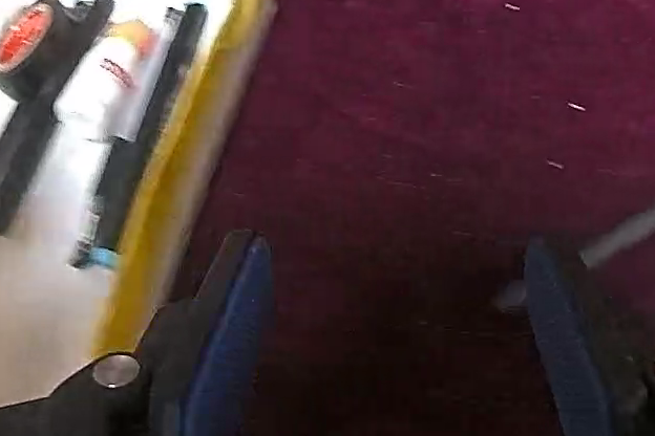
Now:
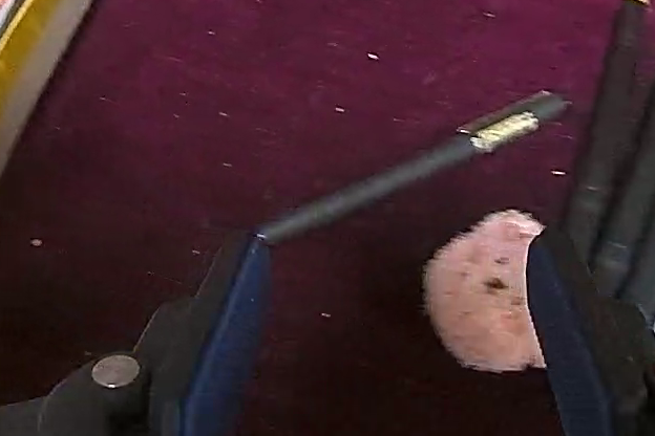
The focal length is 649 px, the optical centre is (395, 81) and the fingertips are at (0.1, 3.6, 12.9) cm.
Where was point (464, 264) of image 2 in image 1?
out of view
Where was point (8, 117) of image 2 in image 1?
[192, 186]
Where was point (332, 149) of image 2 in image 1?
[550, 205]
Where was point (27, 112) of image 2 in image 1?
[207, 178]
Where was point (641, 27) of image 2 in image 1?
out of view
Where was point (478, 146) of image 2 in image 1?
out of view
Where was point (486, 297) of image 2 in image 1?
out of view
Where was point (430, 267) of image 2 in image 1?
out of view
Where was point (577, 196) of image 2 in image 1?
out of view
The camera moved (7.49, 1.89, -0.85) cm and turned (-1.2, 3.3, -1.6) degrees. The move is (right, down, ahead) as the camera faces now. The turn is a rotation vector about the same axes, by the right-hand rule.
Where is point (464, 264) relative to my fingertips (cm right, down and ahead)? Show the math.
In image 1: out of view, so can't triangulate
Estimated depth ~ 21.3 cm
Right of the camera ~ 2.4 cm
Down from the camera ~ 6.2 cm
From the fingertips = (right, down, depth) - fingertips = (2.4, 6.2, 21.3) - (0.1, 3.6, 12.9) = (2.3, 2.6, 8.4) cm
If I closed now, would that point be between the fingertips? no
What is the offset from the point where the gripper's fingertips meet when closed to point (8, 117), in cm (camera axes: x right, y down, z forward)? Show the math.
In image 1: (192, 186)
Lens distortion: too large to triangulate
Estimated depth ~ 25.8 cm
Right of the camera ~ -17.6 cm
Down from the camera ~ 1.6 cm
From the fingertips = (right, down, depth) - fingertips = (-17.6, 1.6, 25.8) - (0.1, 3.6, 12.9) = (-17.7, -2.0, 12.9) cm
If I closed now, would that point be between the fingertips? no
